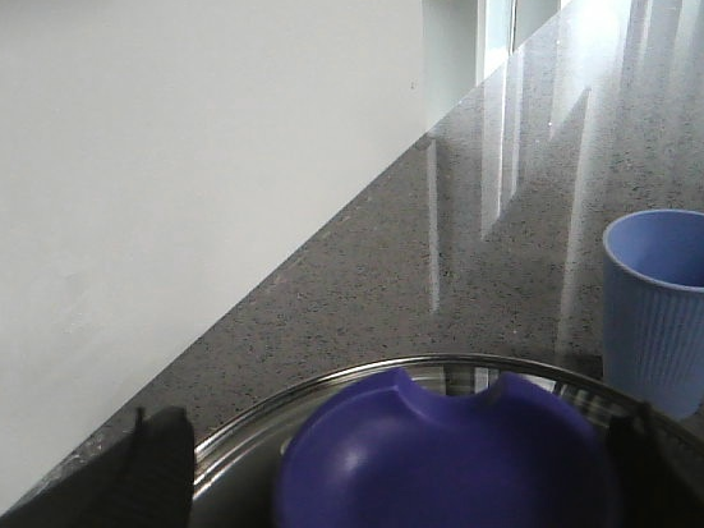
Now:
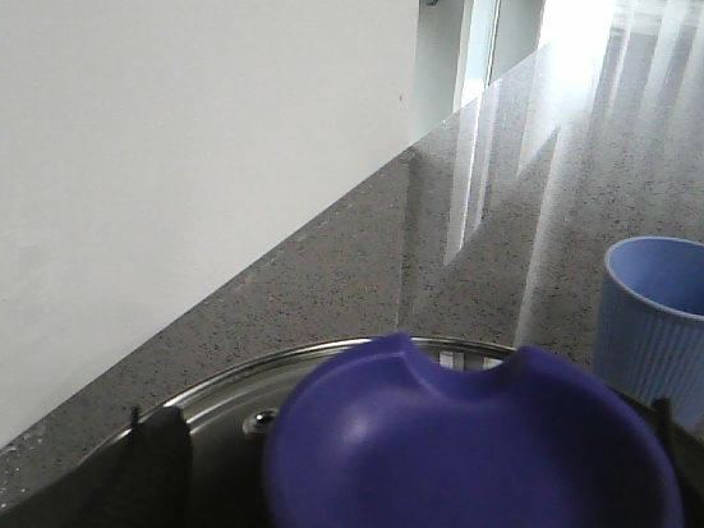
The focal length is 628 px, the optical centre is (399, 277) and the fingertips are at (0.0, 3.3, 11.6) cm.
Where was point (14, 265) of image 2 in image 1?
[60, 293]
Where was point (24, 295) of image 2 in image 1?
[72, 319]
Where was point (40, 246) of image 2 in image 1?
[80, 273]
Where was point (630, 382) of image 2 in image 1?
[637, 355]
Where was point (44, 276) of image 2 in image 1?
[87, 300]
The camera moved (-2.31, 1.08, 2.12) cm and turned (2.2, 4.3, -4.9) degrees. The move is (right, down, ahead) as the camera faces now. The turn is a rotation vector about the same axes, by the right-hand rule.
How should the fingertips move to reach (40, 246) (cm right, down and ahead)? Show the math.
Same point in image 1: (80, 273)
Lens distortion: small
Without the rotation = (80, 273) rotated by (-2.2, -4.3, 4.9) degrees = (19, 267)
Parallax in x = 19 - 40 = -21 px
Pixels from centre = 19 - 399 = -380 px
Depth = (focal length * move right - pixels from centre * move ahead) / parallax = (628 * (-2.31) - (-380) * 2.12) / (-21) = (-1450.68 - (-805.6)) / (-21) = -645.08 / (-21) = 30.7 cm
Right of the camera ≈ -17.3 cm
Down from the camera ≈ -1.5 cm
From the fingertips = (right, down, depth) - fingertips = (-17.3, -1.5, 30.7) - (0.0, 3.3, 11.6) = (-17.3, -4.8, 19.1) cm
Would the fingertips close on that exact spot? no
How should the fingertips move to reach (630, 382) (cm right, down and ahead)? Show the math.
Same point in image 1: (637, 355)
Lens distortion: small
Without the rotation = (637, 355) rotated by (-2.2, -4.3, 4.9) degrees = (577, 395)
Parallax in x = 577 - 630 = -53 px
Pixels from centre = 577 - 399 = 178 px
Depth = (focal length * move right - pixels from centre * move ahead) / parallax = (628 * (-2.31) - 178 * 2.12) / (-53) = (-1450.68 - 377.36) / (-53) = -1828.04 / (-53) = 34.5 cm
Right of the camera = (x - centre x) * depth / focal length = (630 - 399) * 34.5 / 628 = 12.7 cm
Down from the camera = (y - centre y) * depth / focal length = (382 - 277) * 34.5 / 628 = 5.8 cm
From the fingertips = (right, down, depth) - fingertips = (12.7, 5.8, 34.5) - (0.0, 3.3, 11.6) = (12.7, 2.5, 22.9) cm
Would the fingertips close on that exact spot? no
